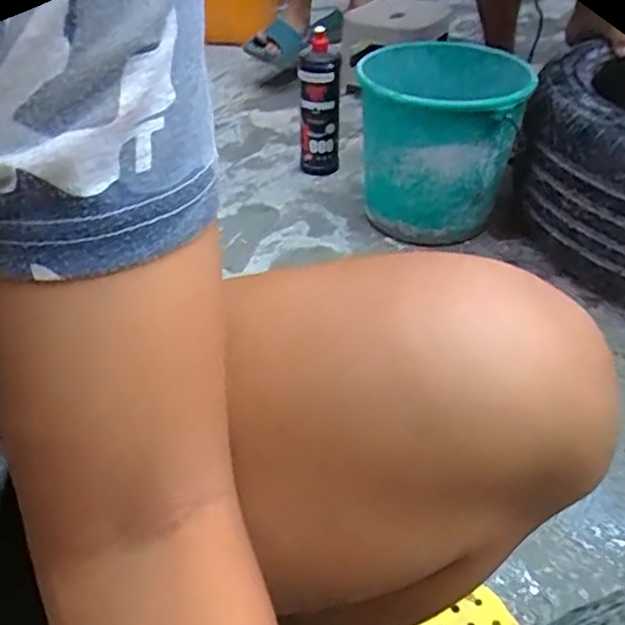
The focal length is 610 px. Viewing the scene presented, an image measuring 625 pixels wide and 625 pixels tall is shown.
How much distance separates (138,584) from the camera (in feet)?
0.626

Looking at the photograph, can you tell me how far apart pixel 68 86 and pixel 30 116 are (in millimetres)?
12

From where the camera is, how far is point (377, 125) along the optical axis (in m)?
0.924

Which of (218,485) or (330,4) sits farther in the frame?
(330,4)

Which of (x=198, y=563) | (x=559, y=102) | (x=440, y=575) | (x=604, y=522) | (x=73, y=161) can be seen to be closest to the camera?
(x=73, y=161)

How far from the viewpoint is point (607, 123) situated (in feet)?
2.455

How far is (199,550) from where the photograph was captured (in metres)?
0.196

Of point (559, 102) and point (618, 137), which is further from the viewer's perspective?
point (559, 102)

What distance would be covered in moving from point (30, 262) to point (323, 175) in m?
1.054

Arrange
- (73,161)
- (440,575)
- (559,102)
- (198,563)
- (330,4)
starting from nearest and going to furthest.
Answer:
(73,161) → (198,563) → (440,575) → (559,102) → (330,4)

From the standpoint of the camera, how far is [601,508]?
2.179 feet

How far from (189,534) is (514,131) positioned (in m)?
0.833

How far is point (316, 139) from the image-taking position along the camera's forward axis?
1.177 m

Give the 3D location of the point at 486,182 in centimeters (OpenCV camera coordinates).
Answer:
(26.5, -19.7, 92.2)

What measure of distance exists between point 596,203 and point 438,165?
229mm

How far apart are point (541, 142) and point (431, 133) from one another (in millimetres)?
163

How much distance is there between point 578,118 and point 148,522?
80.3 centimetres

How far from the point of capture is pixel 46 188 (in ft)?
0.512

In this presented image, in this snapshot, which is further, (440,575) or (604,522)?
(604,522)

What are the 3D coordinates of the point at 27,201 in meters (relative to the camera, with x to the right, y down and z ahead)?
(-0.074, -0.029, 0.157)

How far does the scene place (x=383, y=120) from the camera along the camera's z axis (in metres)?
0.912

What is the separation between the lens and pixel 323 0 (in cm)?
205.9

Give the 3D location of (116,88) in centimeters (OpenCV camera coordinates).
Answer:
(-5.1, -5.8, 15.7)
